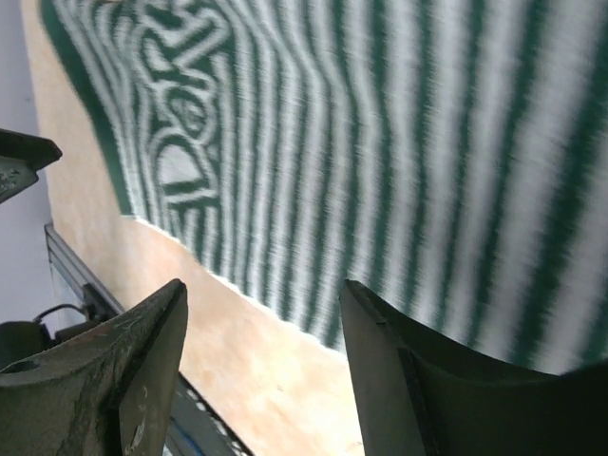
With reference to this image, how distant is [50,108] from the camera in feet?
1.76

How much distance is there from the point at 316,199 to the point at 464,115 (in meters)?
0.07

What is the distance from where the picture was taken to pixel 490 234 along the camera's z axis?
0.14m

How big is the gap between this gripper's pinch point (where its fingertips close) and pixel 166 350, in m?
0.04

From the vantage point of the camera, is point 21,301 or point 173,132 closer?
point 173,132

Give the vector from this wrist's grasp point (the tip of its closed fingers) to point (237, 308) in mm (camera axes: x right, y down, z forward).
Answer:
(-34, 36, 145)

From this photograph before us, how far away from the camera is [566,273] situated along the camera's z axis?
128 millimetres

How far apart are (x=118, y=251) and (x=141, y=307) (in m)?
0.38

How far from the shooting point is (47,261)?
0.71m

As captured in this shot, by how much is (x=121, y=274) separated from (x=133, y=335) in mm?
408

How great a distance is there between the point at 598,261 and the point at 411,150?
67 millimetres

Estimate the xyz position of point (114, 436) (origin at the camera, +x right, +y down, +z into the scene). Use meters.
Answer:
(-0.037, 0.040, 0.076)

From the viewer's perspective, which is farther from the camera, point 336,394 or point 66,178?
point 66,178

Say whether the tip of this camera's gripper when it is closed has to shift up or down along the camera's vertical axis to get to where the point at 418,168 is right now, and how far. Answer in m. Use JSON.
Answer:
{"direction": "up", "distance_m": 0.043}

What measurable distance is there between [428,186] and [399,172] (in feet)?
0.04

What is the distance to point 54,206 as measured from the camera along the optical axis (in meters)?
0.63

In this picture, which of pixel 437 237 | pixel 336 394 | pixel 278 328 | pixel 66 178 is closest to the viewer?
pixel 437 237

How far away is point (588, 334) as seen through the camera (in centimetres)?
12.7

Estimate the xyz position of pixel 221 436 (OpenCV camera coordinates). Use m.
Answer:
(-0.073, 0.184, 0.356)

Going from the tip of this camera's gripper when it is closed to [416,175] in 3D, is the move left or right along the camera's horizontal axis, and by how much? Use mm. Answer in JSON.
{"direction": "right", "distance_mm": 55}

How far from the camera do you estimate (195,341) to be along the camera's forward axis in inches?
13.98

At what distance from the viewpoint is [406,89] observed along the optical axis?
14.7 centimetres

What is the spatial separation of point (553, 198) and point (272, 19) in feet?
0.42

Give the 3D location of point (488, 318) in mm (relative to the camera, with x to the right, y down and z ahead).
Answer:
(65, 32, 148)

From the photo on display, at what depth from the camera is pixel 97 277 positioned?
1.745 feet

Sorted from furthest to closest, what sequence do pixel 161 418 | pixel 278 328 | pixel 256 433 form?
pixel 256 433 → pixel 278 328 → pixel 161 418
